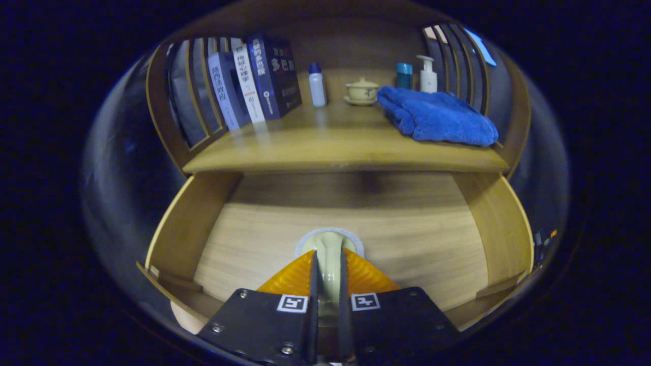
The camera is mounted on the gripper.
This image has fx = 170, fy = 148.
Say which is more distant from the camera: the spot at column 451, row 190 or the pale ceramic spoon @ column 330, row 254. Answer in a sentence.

The spot at column 451, row 190 is further.

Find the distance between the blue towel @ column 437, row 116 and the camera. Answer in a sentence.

It's roughly 6.1 in from the lens.

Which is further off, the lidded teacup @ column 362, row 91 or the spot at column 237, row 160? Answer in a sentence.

I think the lidded teacup @ column 362, row 91.

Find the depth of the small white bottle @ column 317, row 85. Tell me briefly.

About 11.9 in.

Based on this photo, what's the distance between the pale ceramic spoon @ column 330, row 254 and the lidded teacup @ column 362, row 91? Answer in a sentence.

I get 13.8 in.

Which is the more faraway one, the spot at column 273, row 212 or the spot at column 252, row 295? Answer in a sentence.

My answer is the spot at column 273, row 212.

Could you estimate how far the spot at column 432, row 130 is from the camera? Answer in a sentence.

That's 6.5 in.

